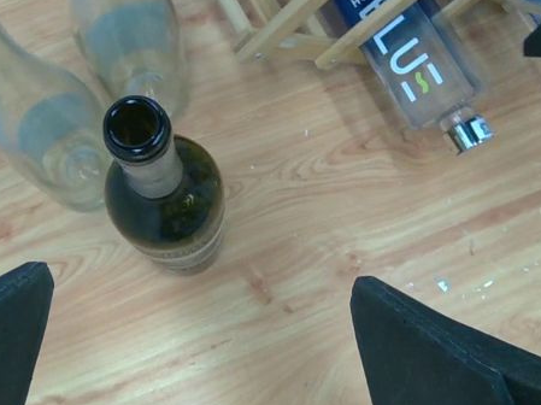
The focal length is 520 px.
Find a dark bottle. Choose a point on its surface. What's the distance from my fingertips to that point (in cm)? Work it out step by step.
Where the fingertips would meet: at (198, 277), depth ~ 14.9 cm
Dark bottle: at (164, 186), depth ~ 26.2 cm
Forward = object depth - fingertip depth = 26.2 - 14.9 = 11.3 cm
Right of the fingertips ~ -1.7 cm
Down from the fingertips ~ -3.2 cm
Straight-line distance = sqrt(forward**2 + right**2 + down**2) = sqrt(11.3**2 + (-1.7)**2 + (-3.2)**2) = 11.9 cm
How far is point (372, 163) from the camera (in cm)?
50.5
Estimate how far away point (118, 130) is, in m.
0.218
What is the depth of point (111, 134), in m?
0.215
